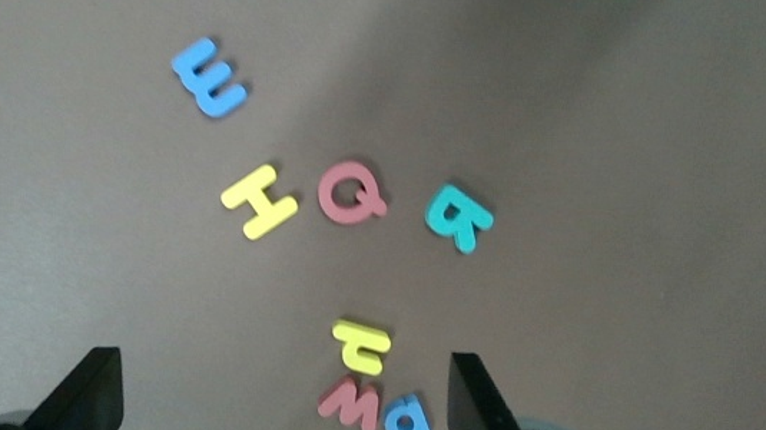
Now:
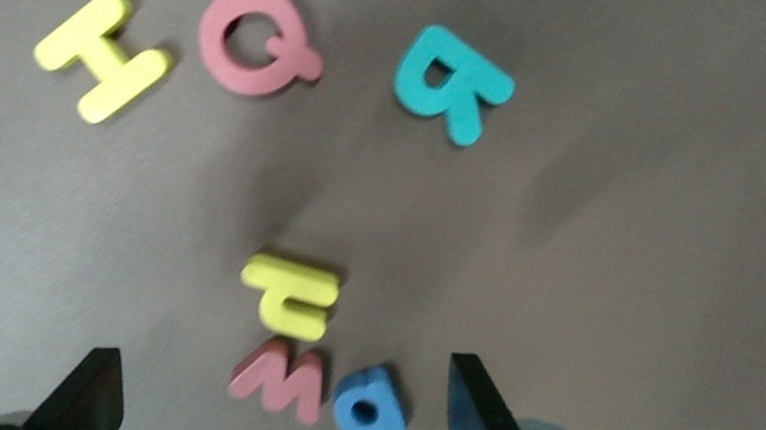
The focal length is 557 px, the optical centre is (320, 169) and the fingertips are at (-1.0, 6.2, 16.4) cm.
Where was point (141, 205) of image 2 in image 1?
[276, 289]
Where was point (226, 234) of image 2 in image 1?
[325, 307]
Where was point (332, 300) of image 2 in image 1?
[386, 348]
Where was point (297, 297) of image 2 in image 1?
[365, 346]
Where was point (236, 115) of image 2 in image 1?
[335, 235]
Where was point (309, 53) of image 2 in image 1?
[379, 200]
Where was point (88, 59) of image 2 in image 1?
[251, 202]
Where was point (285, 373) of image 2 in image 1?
[355, 398]
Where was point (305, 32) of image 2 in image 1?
[377, 188]
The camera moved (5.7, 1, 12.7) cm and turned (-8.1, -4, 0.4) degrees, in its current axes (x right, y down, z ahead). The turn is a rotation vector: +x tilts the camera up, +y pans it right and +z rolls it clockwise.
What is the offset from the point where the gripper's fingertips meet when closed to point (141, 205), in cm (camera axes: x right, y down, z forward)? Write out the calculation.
In image 1: (276, 289)
Lens distortion: small
Corrected for the turn = (276, 289) rotated by (8.1, 4, -0.4) degrees = (316, 208)
Parallax in x = 316 − 141 = 175 px
Pixels from centre = 316 − 320 = -4 px
Depth = (focal length × move right − pixels from centre × move ahead) ÷ parallax = (557 × 5.7 − (-4) × 12.7) ÷ 175 = (3174.9 − (-50.8)) ÷ 175 = 3225.7 ÷ 175 = 18.4 cm
Right of the camera = (x − centre x) × depth ÷ focal length = (141 − 320) × 18.4 ÷ 557 = -5.9 cm
Down from the camera = (y − centre y) × depth ÷ focal length = (205 − 169) × 18.4 ÷ 557 = 1.2 cm
Offset = (right, down, depth) − fingertips = (-5.9, 1.2, 18.4) − (-1.0, 6.2, 16.4) = (-4.9, -5.0, 2.0) cm
If I closed now, would that point be between the fingertips? no
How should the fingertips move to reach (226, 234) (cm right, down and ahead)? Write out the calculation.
In image 1: (325, 307)
Lens distortion: small
Corrected for the turn = (325, 307) rotated by (8.1, 4, -0.4) degrees = (364, 226)
Parallax in x = 364 − 226 = 138 px
Pixels from centre = 364 − 320 = 44 px
Depth = (focal length × move right − pixels from centre × move ahead) ÷ parallax = (557 × 5.7 − 44 × 12.7) ÷ 138 = (3174.9 − 558.8) ÷ 138 = 2616.1 ÷ 138 = 19.0 cm
Right of the camera = (x − centre x) × depth ÷ focal length = (226 − 320) × 19.0 ÷ 557 = -3.2 cm
Down from the camera = (y − centre y) × depth ÷ focal length = (234 − 169) × 19.0 ÷ 557 = 2.2 cm
Offset = (right, down, depth) − fingertips = (-3.2, 2.2, 19.0) − (-1.0, 6.2, 16.4) = (-2.2, -4.0, 2.6) cm
If I closed now, would that point be between the fingertips? no
